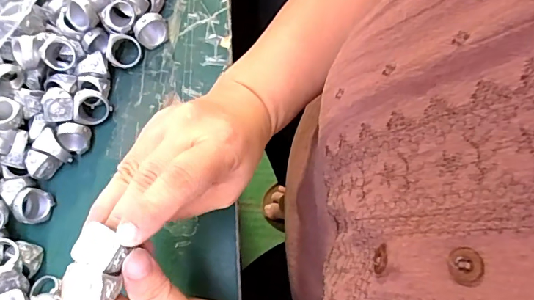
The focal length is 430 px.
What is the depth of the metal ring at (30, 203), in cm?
32.2
